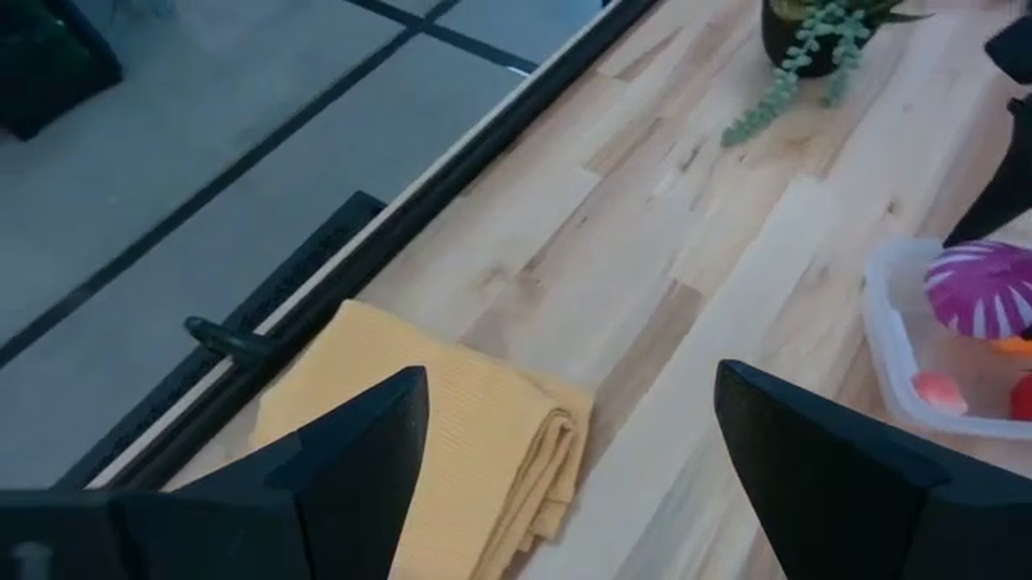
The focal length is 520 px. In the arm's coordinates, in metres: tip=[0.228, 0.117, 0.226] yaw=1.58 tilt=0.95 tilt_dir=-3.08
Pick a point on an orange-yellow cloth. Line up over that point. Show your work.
Orange-yellow cloth: pixel (507, 434)
Going straight down, the gripper lands at: (572, 557)
Gap right in the picture ~ -0.033 m
Gap up in the picture ~ 0.057 m
Picture right, in the arm's axes = (cos(yaw), sin(yaw)) = (cos(1.58), sin(1.58)) = (-0.009, 1.000)
Picture up, in the arm's axes = (-sin(yaw), cos(yaw)) = (-1.000, -0.009)
Move = gap right * picture right + gap up * picture up = -0.033 * (-0.009, 1.000) + 0.057 * (-1.000, -0.009) = (-0.057, -0.034) m
New position = tip + move = (0.228, 0.117) + (-0.057, -0.034) = (0.171, 0.083) m
Length of the move = sqrt((-0.057)**2 + (-0.034)**2) = 0.066 m
Lined up to begin with (within 0.02 m)? 0.066 >= 0.02, so no
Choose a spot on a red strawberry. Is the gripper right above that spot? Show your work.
Red strawberry: pixel (937, 387)
Going straight down, the gripper lands at: (572, 557)
Gap right in the picture ~ 0.219 m
Gap up in the picture ~ 0.080 m
Picture right, in the arm's axes = (cos(yaw), sin(yaw)) = (cos(1.58), sin(1.58)) = (-0.009, 1.000)
Picture up, in the arm's axes = (-sin(yaw), cos(yaw)) = (-1.000, -0.009)
Move = gap right * picture right + gap up * picture up = 0.219 * (-0.009, 1.000) + 0.080 * (-1.000, -0.009) = (-0.082, 0.218) m
New position = tip + move = (0.228, 0.117) + (-0.082, 0.218) = (0.146, 0.335) m
Length of the move = sqrt((-0.082)**2 + 0.218**2) = 0.233 m
Lined up (within 0.02 m)? 0.233 >= 0.02, so no
